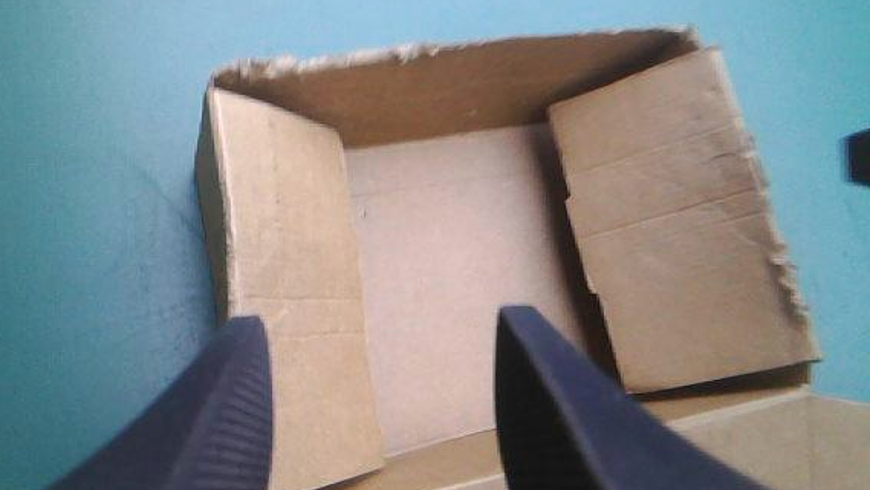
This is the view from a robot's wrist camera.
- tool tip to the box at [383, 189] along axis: 33.4 cm
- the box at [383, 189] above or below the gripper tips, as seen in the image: above
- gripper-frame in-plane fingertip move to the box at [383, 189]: right: 0.6 cm and down: 10.7 cm
